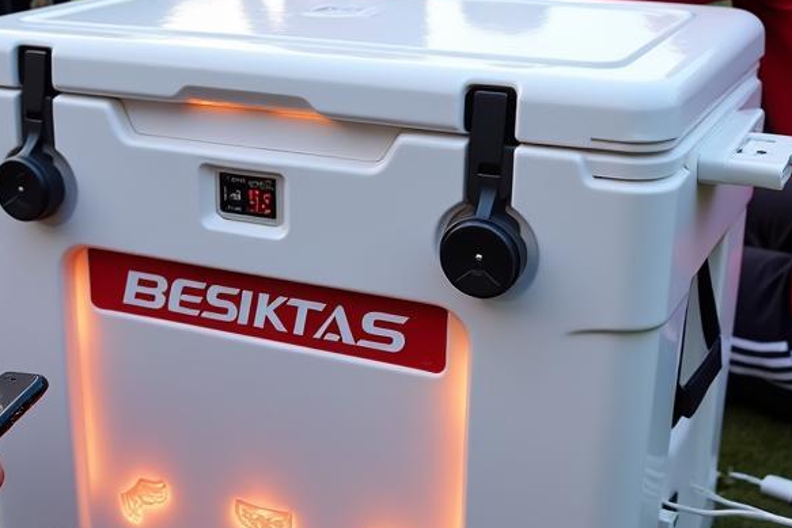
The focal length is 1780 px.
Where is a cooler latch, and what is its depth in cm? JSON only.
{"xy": [488, 200], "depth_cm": 136.6}
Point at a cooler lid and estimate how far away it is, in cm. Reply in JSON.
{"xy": [386, 54], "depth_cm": 141.5}
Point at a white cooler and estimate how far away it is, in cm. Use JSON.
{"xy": [352, 316], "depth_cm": 146.8}
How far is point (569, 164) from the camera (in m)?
1.338
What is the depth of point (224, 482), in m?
1.576
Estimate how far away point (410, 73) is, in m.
1.379
